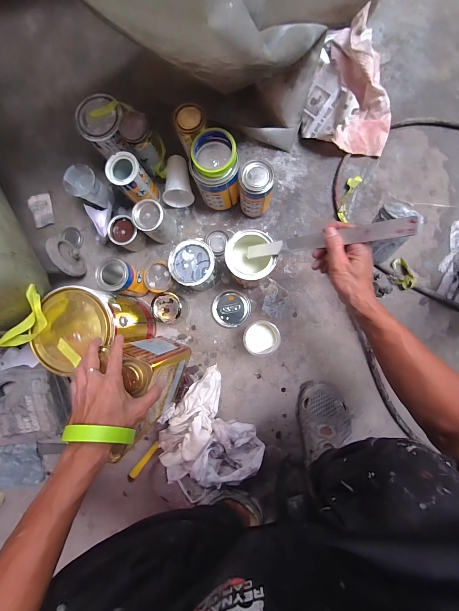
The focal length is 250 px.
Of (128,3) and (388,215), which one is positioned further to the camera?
(388,215)

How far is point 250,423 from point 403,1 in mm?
1159

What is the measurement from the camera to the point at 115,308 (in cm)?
48.4

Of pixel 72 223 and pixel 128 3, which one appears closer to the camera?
pixel 128 3

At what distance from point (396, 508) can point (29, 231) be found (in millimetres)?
976

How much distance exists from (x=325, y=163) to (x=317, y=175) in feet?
0.112

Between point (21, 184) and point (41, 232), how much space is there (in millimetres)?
162

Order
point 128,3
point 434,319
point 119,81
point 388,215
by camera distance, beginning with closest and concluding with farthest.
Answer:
point 128,3, point 388,215, point 434,319, point 119,81

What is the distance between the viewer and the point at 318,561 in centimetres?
24.8

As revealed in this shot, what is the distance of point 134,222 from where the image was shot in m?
0.578

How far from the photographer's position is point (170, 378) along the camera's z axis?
0.513 metres

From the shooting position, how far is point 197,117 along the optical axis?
0.536 meters

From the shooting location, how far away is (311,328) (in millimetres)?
622

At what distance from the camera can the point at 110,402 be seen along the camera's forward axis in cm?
34.8

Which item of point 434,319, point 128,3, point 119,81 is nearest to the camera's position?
point 128,3

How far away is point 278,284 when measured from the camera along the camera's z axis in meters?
0.634

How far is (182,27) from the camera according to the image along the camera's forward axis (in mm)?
315

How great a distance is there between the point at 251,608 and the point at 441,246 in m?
0.745

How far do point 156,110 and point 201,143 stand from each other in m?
0.278

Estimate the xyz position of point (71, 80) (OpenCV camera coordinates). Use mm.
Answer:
(-455, -648, 720)

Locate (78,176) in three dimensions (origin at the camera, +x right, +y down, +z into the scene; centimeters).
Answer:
(-36.9, -31.6, 61.4)

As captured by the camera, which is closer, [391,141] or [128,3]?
[128,3]

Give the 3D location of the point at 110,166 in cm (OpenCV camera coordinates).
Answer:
(-26.5, -30.9, 55.9)
